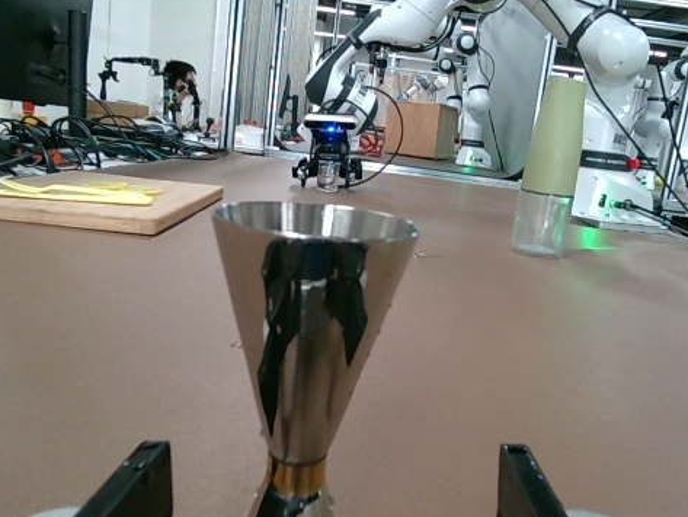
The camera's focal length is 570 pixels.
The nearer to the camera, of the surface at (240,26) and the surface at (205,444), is the surface at (205,444).
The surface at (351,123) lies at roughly 118.1 centimeters from the camera.
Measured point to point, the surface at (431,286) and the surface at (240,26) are 156.8 centimeters apart.
